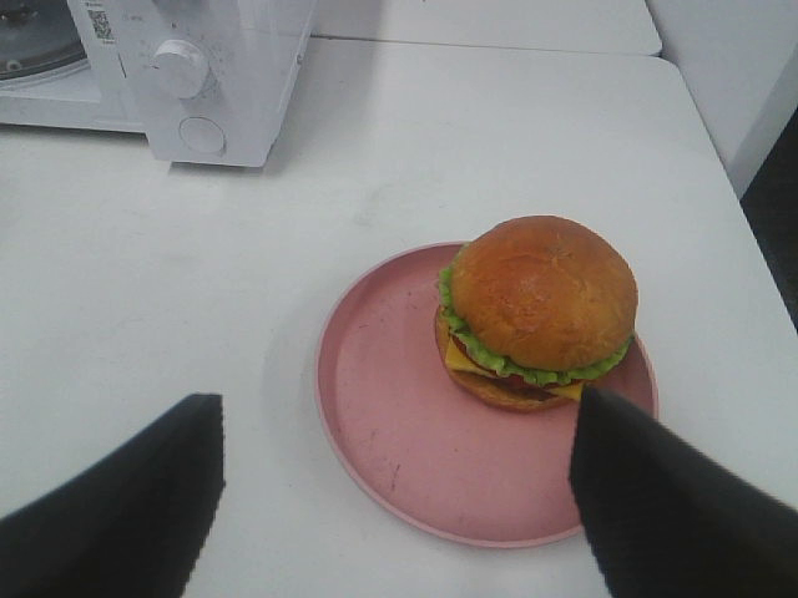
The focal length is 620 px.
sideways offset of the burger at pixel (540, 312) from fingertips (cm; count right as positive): 7.9
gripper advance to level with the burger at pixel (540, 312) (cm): 19.7
